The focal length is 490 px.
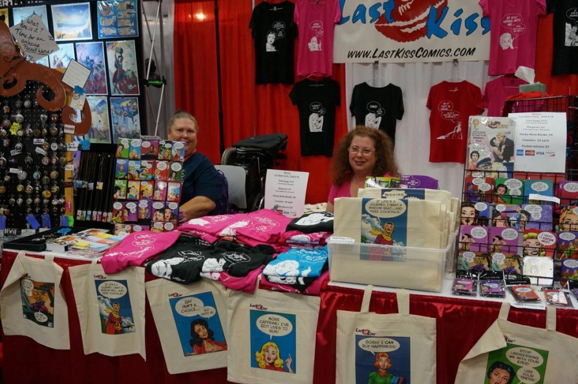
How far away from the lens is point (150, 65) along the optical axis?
5304 millimetres

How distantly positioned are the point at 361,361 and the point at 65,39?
5.04 m

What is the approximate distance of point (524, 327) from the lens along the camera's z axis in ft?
5.13

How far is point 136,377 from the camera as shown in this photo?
2.11 meters

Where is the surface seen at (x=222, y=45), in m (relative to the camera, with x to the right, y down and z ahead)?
(-0.73, -1.60, 5.38)

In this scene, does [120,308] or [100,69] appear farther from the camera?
[100,69]

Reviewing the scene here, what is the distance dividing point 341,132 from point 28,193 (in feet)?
10.6

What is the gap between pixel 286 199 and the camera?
281 cm

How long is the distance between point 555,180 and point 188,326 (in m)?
1.58

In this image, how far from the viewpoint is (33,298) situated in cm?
226

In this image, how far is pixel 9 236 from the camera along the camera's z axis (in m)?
2.57

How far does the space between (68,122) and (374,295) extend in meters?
1.81

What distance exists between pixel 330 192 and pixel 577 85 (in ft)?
9.08

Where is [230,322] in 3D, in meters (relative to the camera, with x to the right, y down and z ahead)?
(-0.23, 0.51, 1.88)

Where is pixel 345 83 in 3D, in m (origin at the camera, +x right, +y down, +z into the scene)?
(0.57, -1.10, 4.98)

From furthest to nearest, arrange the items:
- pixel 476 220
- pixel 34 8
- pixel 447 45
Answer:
pixel 34 8
pixel 447 45
pixel 476 220

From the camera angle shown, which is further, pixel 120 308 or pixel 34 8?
pixel 34 8

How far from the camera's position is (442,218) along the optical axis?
165 centimetres

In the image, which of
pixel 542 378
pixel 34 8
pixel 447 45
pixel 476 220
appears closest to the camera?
pixel 542 378

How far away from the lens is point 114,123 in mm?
5320

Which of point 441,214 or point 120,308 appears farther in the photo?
point 120,308

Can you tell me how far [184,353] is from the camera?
6.50 feet

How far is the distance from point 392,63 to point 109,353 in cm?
377
